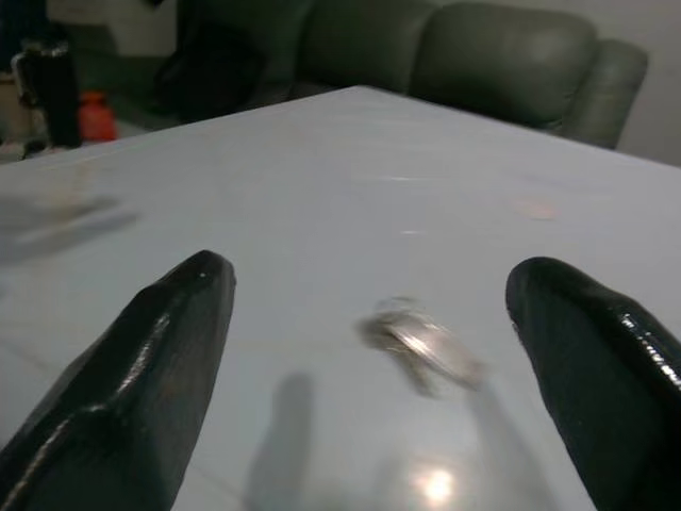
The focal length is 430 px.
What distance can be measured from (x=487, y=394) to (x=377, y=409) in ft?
0.177

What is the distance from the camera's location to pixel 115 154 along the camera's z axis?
395 mm

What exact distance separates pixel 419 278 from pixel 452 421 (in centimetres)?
10.7

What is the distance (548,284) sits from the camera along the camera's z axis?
3.38 inches

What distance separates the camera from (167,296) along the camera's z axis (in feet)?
0.239

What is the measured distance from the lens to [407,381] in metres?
0.200

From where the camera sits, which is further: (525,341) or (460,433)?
(460,433)

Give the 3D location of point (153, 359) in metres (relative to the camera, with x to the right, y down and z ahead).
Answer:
(-0.026, 0.016, 0.062)

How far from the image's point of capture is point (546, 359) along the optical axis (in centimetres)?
8.6

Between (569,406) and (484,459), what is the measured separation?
0.108m

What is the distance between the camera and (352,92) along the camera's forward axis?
79.5cm

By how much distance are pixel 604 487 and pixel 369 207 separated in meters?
0.307

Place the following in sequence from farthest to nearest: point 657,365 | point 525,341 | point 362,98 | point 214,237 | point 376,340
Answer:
point 362,98, point 214,237, point 376,340, point 525,341, point 657,365

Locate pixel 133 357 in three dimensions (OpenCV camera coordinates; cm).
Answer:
(-2.9, 1.5, 6.1)

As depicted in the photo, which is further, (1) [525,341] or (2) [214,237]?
(2) [214,237]

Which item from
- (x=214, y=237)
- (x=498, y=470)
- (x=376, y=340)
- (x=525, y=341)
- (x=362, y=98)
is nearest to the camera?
(x=525, y=341)

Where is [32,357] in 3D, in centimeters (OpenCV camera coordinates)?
(-13.1, 4.6, 18.7)

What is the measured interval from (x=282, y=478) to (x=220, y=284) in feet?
0.321

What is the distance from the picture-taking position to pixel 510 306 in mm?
103

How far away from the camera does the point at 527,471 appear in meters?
0.167

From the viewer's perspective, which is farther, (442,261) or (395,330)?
(442,261)

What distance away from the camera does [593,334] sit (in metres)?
0.071

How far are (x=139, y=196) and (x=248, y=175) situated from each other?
9.8cm
